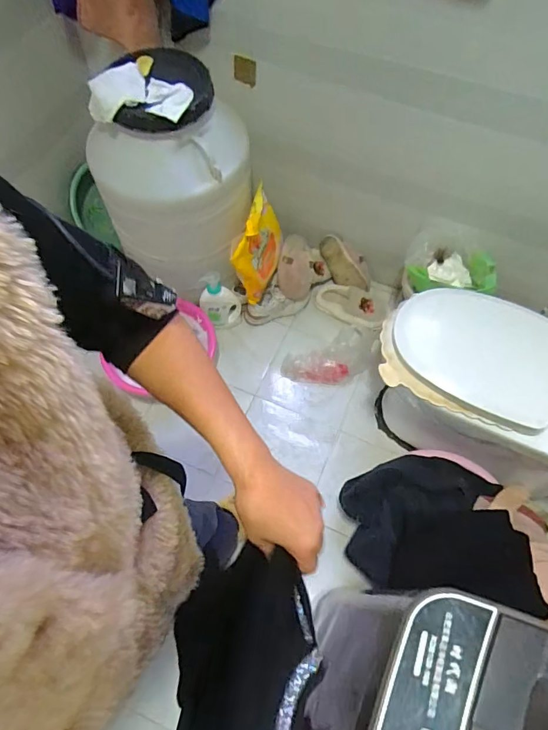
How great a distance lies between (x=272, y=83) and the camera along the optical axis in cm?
126.9

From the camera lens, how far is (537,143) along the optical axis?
108.3cm

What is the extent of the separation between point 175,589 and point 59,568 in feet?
0.830

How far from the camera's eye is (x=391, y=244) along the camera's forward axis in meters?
1.554

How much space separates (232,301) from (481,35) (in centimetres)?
93.6

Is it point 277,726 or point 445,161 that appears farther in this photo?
point 445,161

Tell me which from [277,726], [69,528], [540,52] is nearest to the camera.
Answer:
[69,528]

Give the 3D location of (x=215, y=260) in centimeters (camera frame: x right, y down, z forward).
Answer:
(-18.0, -32.3, 138.6)

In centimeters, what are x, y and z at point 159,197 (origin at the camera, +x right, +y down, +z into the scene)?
(-31.3, -45.7, 122.6)

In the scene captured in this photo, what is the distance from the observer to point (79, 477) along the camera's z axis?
0.260 meters

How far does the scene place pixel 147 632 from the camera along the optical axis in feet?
1.442

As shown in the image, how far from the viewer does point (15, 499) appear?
23.3 centimetres

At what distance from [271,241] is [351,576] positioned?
105.0cm

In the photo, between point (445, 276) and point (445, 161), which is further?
point (445, 276)

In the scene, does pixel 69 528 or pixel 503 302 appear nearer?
pixel 69 528

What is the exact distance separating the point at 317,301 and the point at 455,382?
618mm

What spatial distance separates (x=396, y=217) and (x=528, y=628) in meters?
1.216

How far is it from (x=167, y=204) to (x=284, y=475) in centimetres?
101.2

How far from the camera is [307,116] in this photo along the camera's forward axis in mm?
1326

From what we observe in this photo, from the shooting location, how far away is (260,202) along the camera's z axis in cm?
134.0

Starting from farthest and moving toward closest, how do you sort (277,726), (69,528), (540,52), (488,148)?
(488,148) → (540,52) → (277,726) → (69,528)

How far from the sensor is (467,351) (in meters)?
1.191

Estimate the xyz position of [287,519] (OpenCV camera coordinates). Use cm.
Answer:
(1.2, 14.5, 42.1)
